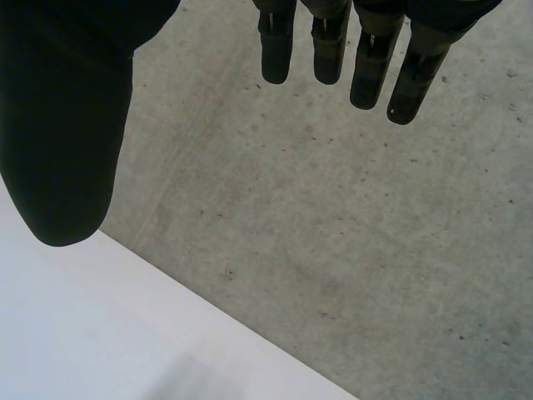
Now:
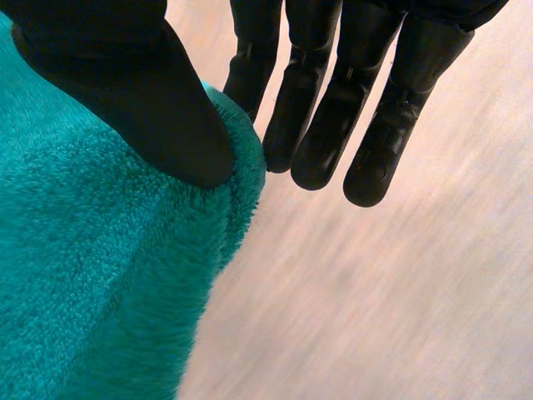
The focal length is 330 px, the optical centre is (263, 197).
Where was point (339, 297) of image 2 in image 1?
[304, 145]
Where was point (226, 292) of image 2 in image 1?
[209, 140]
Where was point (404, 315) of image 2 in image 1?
[353, 159]
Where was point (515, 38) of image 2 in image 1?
out of view
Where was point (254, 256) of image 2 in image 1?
[233, 108]
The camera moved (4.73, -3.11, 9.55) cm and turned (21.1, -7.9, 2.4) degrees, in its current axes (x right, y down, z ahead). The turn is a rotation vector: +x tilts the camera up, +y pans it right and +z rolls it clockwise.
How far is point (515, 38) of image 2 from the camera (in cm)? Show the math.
Match in image 1: out of view, so can't triangulate
Estimated depth ≈ 53.1 cm
